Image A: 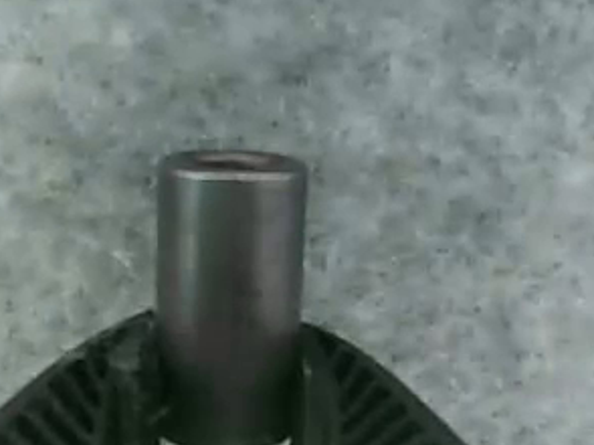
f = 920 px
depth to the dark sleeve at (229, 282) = 111 mm.
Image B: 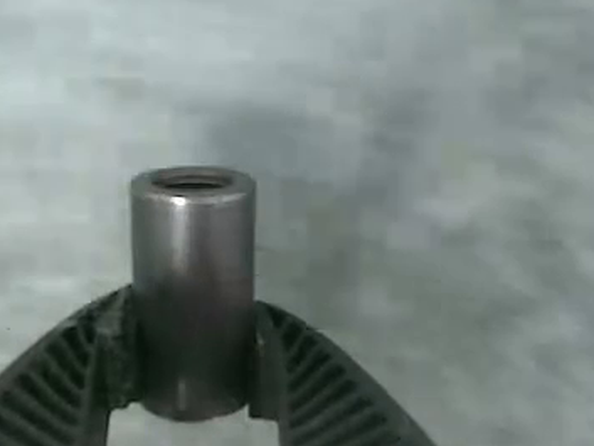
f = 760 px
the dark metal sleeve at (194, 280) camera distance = 109 mm.
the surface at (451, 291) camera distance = 141 mm.
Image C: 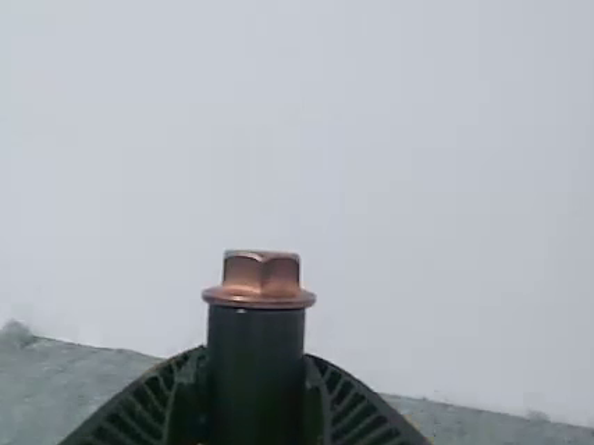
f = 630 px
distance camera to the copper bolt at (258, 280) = 113 mm.
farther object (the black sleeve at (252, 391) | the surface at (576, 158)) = The surface at (576, 158).
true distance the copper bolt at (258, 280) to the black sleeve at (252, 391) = 20 mm.
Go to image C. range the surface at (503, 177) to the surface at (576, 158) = 42 mm.
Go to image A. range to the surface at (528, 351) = 132 mm.
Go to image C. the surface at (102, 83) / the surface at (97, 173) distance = 66 mm.
